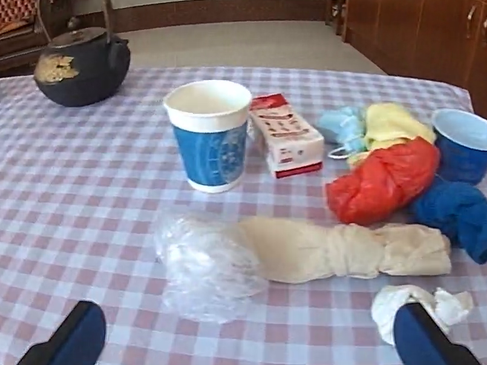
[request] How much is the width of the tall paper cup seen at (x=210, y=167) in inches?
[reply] The tall paper cup seen at (x=210, y=167): about 2.4 inches.
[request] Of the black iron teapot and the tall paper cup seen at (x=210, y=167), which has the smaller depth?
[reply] The tall paper cup sits closer.
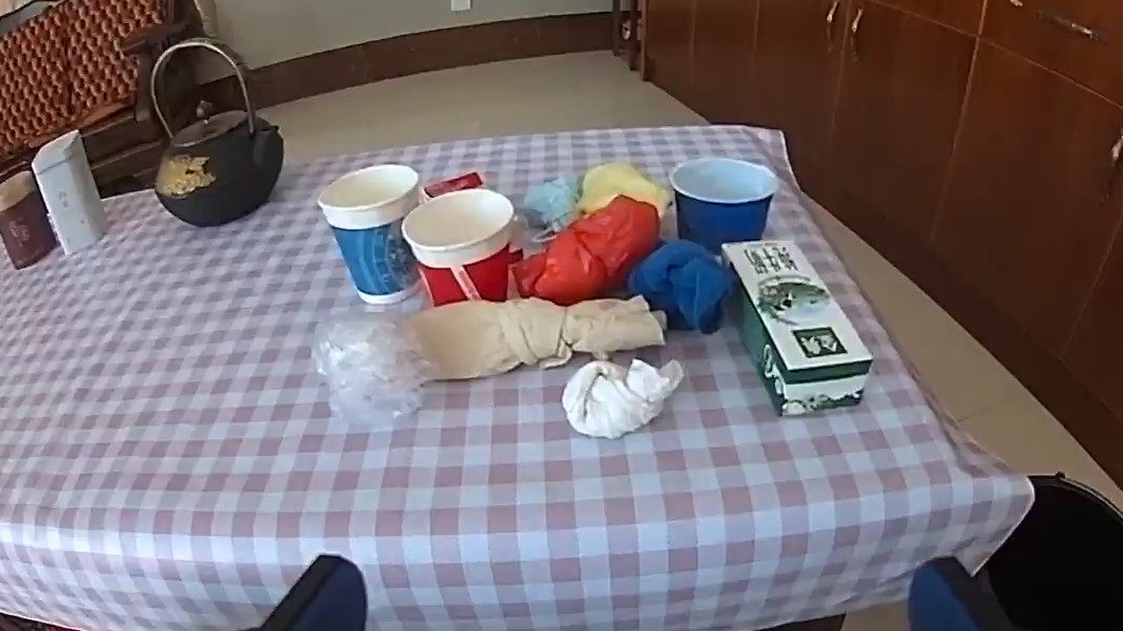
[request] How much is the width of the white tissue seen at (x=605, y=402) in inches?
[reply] The white tissue seen at (x=605, y=402): about 1.4 inches.
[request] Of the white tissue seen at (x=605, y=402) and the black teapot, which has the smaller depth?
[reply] The white tissue sits closer.
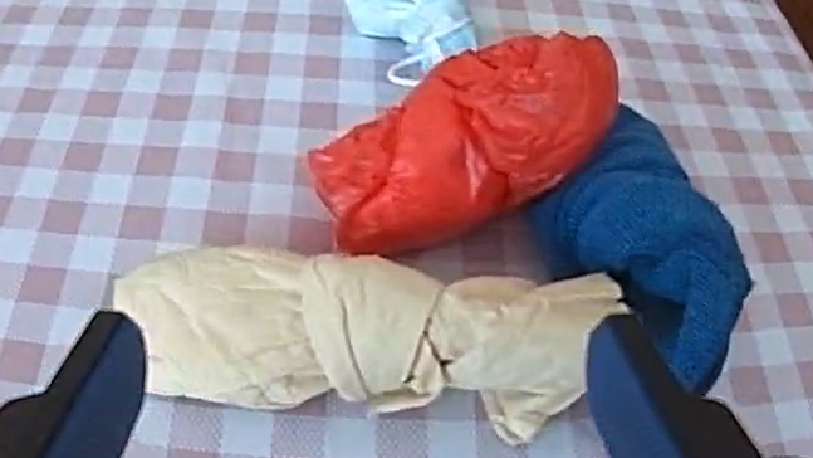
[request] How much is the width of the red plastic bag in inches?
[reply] The red plastic bag: about 1.9 inches.
